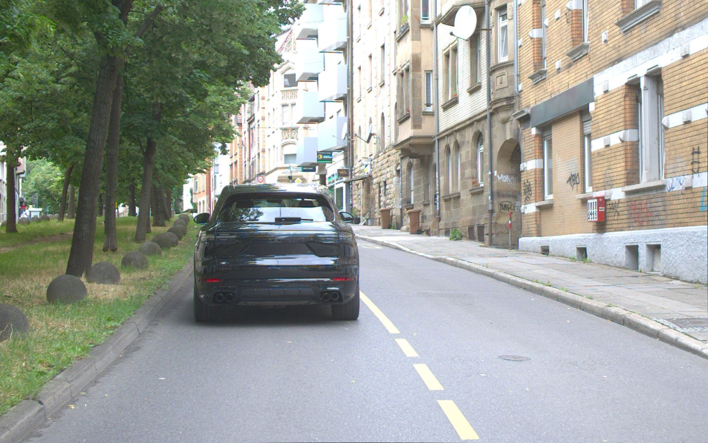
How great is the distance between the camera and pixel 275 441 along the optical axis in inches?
317

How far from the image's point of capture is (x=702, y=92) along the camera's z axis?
20597 mm

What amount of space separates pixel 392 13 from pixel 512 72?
2664cm

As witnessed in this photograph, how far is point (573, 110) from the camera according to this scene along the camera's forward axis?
2873 centimetres

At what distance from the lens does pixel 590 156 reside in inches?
1095

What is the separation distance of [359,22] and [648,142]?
156ft

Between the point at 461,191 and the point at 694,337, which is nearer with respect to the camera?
the point at 694,337

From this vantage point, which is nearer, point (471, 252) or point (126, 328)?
point (126, 328)

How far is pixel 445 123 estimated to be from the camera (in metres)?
45.4

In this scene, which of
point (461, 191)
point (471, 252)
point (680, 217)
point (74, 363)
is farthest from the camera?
point (461, 191)

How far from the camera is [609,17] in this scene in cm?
2585

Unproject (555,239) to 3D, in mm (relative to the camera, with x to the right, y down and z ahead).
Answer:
(4879, 544, 30257)

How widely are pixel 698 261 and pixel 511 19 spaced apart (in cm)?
1538

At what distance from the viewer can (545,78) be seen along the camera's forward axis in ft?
103

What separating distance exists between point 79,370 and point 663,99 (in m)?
15.3

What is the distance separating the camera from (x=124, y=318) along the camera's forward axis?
13910 millimetres

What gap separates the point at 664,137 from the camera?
2287cm

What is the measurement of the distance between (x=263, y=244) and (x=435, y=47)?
106 feet

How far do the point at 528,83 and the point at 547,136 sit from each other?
7.22ft

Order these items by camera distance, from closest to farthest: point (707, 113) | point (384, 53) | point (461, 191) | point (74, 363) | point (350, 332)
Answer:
1. point (74, 363)
2. point (350, 332)
3. point (707, 113)
4. point (461, 191)
5. point (384, 53)

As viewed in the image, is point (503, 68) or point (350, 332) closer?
point (350, 332)

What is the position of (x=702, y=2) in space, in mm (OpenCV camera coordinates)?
(5691, -3457, 20485)

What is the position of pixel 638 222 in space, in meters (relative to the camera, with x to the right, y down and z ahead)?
(5.46, 0.11, 24.06)
